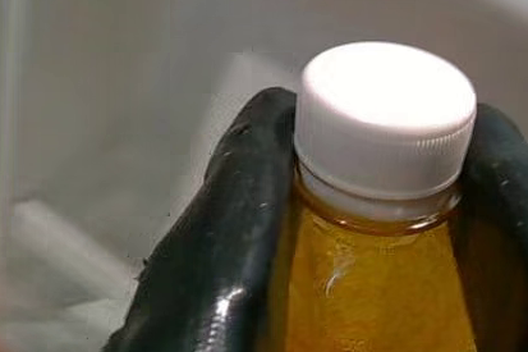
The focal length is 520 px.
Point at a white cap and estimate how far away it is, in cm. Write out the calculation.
Pixel: (386, 110)
Endpoints: (298, 106), (469, 136)
Apparent size = √((469 - 298)² + (136 - 106)²) = 174 px
Physical size ≈ 2.5 cm
Distance from the camera = focal length × physical size / apparent size = 520 × 2.5 / 174 = 7.5 cm
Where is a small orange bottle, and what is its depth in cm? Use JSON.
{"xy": [380, 347], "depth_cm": 9.2}
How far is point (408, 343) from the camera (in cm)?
9.1
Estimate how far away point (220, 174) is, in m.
0.069
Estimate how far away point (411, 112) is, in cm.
7.2
